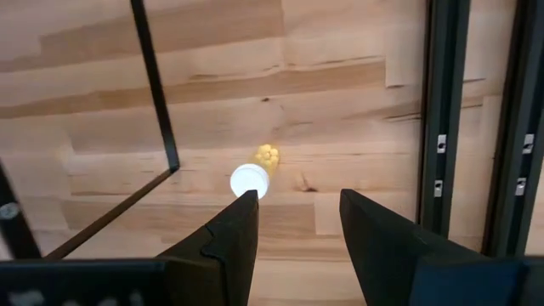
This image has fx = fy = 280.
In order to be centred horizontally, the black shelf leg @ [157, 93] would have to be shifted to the right.
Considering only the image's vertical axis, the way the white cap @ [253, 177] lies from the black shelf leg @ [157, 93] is down.
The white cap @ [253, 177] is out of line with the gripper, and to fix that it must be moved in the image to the right.
